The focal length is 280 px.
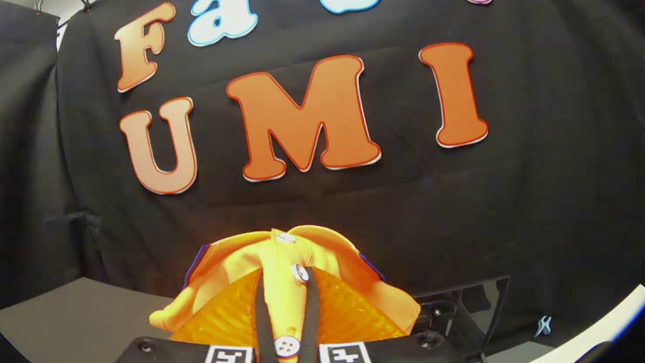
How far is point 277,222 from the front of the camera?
0.76 m

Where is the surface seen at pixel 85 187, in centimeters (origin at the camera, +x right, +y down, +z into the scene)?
(-86.1, 6.3, 76.1)

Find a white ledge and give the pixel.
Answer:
[576,351]

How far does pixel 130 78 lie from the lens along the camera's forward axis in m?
0.72

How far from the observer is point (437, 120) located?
2.233ft

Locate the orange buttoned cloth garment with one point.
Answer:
[288,263]

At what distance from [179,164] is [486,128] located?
896 mm

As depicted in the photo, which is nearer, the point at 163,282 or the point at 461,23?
the point at 461,23

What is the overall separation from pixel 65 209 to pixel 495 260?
148.3 centimetres

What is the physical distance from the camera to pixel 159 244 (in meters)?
0.82

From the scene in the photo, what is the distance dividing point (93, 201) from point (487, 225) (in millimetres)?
1325

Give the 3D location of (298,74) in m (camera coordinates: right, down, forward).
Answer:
(-0.059, -0.319, 0.684)

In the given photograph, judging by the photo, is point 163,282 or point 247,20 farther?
point 163,282

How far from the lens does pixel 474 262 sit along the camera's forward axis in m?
0.75

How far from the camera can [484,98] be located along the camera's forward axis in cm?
65.8

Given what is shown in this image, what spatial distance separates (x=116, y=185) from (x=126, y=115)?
28.8cm

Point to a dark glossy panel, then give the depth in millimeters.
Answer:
[480, 307], 786 millimeters

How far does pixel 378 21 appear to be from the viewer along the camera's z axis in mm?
639

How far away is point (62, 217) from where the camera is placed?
2.198 ft
